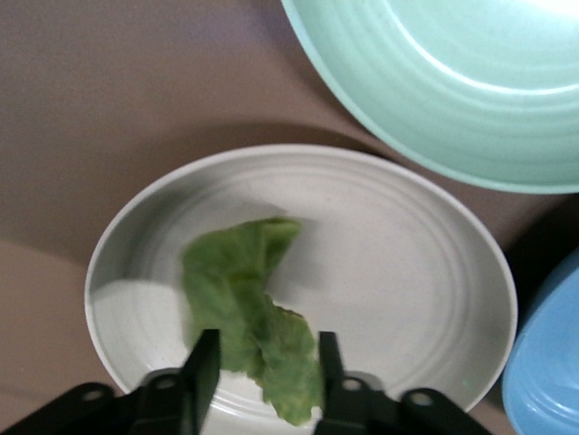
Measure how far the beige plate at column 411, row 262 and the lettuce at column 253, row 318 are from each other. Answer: 7.4 centimeters
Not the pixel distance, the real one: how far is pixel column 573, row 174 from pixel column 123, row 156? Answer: 17.6 centimeters
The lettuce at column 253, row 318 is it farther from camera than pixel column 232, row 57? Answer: yep
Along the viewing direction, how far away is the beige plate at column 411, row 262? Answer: 17.6 centimeters
